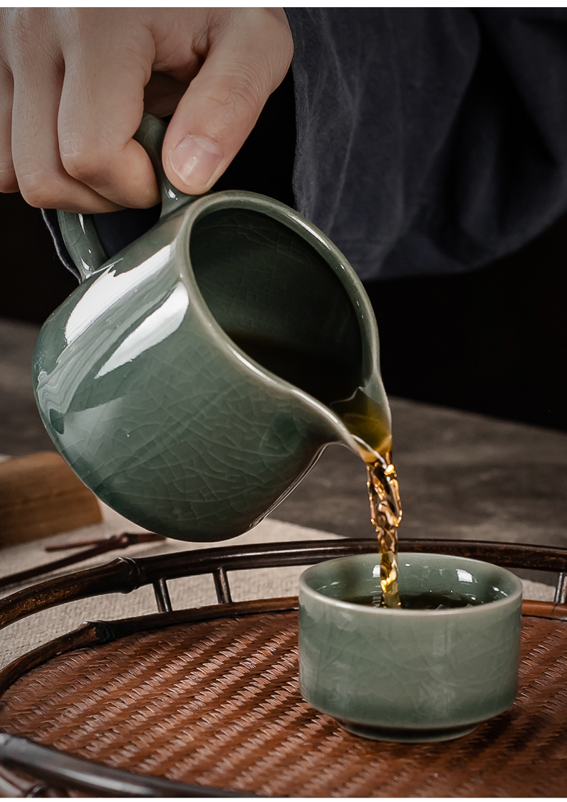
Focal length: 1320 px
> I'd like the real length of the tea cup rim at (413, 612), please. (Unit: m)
0.058
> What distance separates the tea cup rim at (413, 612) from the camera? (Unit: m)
0.333
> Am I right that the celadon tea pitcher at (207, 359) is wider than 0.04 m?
yes
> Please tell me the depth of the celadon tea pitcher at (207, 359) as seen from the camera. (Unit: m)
0.346
